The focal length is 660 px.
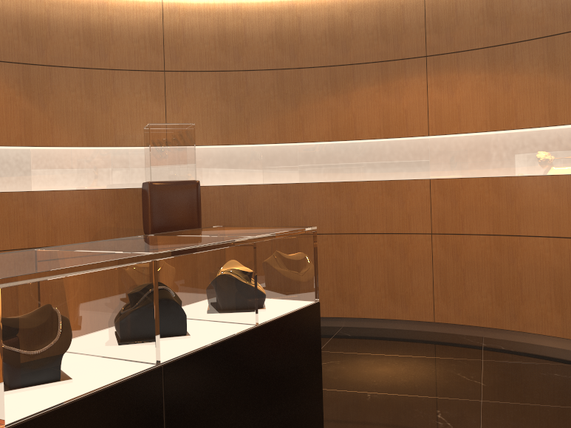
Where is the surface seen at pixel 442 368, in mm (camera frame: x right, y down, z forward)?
(1195, 1174, 5075)

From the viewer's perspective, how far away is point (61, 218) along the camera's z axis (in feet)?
19.7

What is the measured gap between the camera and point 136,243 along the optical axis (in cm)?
255

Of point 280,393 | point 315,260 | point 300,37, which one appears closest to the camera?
point 280,393

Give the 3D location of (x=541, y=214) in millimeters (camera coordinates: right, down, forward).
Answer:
(2149, 1, 5569)

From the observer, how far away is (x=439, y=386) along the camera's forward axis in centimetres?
465

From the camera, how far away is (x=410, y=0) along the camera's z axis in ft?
20.2

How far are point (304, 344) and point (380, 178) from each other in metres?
3.48

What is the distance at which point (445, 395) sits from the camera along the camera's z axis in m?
4.46

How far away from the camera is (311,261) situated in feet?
10.6

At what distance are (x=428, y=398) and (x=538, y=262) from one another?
1.88 m

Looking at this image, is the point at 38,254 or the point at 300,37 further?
the point at 300,37

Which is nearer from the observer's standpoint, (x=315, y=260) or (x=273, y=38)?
(x=315, y=260)

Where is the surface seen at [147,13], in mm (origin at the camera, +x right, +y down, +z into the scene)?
(-1357, -1969, 6321)

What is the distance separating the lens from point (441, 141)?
20.0 feet

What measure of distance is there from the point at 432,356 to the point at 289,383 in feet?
8.95

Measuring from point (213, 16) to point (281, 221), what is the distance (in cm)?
217

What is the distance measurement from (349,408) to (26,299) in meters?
2.94

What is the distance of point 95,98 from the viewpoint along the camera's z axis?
615 cm

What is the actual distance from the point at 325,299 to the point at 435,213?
1384 mm

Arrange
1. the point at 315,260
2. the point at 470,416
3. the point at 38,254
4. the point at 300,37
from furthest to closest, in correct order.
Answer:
the point at 300,37, the point at 470,416, the point at 315,260, the point at 38,254

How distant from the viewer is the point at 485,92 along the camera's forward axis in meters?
5.84

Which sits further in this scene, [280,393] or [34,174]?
[34,174]
